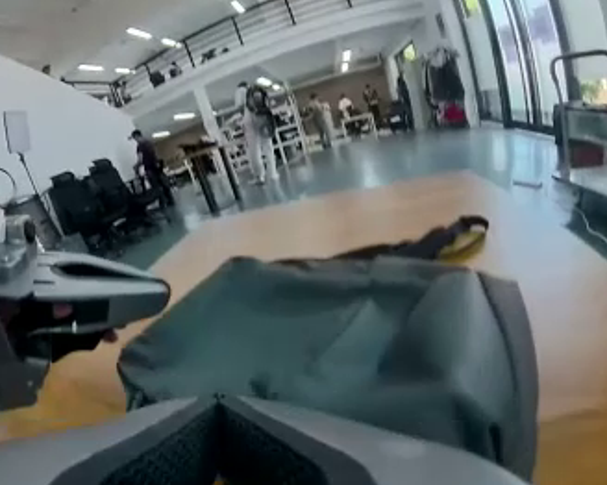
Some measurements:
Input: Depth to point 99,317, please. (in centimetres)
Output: Approximately 15.9 centimetres.
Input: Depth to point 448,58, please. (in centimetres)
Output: Approximately 443.6 centimetres.
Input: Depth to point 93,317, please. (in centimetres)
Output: Approximately 15.6 centimetres.
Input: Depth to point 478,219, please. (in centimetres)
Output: Approximately 53.5 centimetres.
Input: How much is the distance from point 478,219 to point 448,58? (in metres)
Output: Approximately 5.511 metres.
